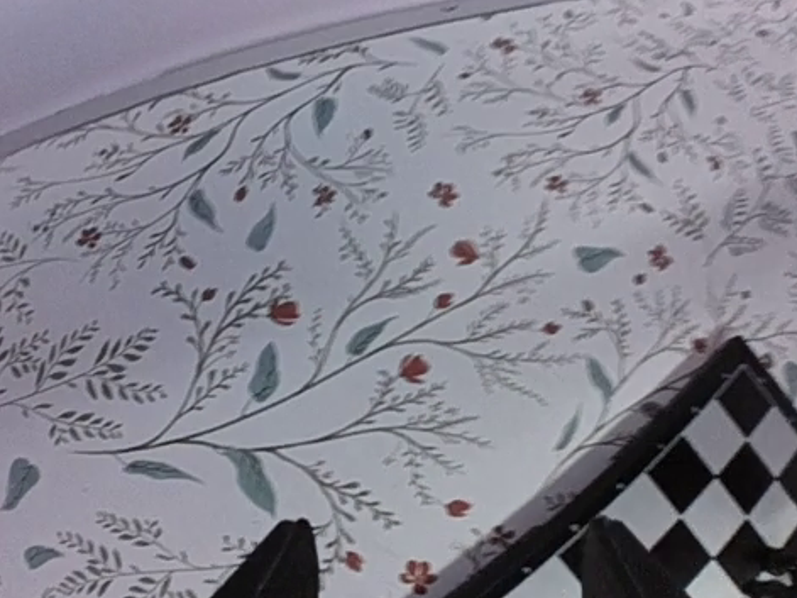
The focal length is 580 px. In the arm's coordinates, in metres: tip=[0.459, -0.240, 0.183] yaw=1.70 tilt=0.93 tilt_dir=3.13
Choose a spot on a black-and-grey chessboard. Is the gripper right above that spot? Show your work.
Black-and-grey chessboard: at (726, 480)
Where the gripper would land: (381, 536)
Error right in the image: about 0.183 m
Error up in the image: about 0.021 m
Image right, in the arm's axes = (cos(yaw), sin(yaw)) = (cos(1.70), sin(1.70)) = (-0.129, 0.992)
Image up, in the arm's axes = (-sin(yaw), cos(yaw)) = (-0.992, -0.129)
Move = error right * image right + error up * image up = 0.183 * (-0.129, 0.992) + 0.021 * (-0.992, -0.129) = (-0.044, 0.179) m
Goal = tip + move = (0.459, -0.240) + (-0.044, 0.179) = (0.415, -0.061) m
Distance to move = sqrt((-0.044)^2 + 0.179^2) = 0.184 m
Lined up (within 0.02 m)? 0.184 >= 0.02, so no
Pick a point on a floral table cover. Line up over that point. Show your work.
Floral table cover: at (361, 288)
Where the gripper would land: (381, 536)
Error right in the image: about -0.015 m
Error up in the image: about 0.129 m
Image right, in the arm's axes = (cos(yaw), sin(yaw)) = (cos(1.70), sin(1.70)) = (-0.129, 0.992)
Image up, in the arm's axes = (-sin(yaw), cos(yaw)) = (-0.992, -0.129)
Move = error right * image right + error up * image up = -0.015 * (-0.129, 0.992) + 0.129 * (-0.992, -0.129) = (-0.126, -0.032) m
Goal = tip + move = (0.459, -0.240) + (-0.126, -0.032) = (0.333, -0.272) m
Distance to move = sqrt((-0.126)^2 + (-0.032)^2) = 0.130 m
Already lined up (within 0.02 m)? 0.130 >= 0.02, so no
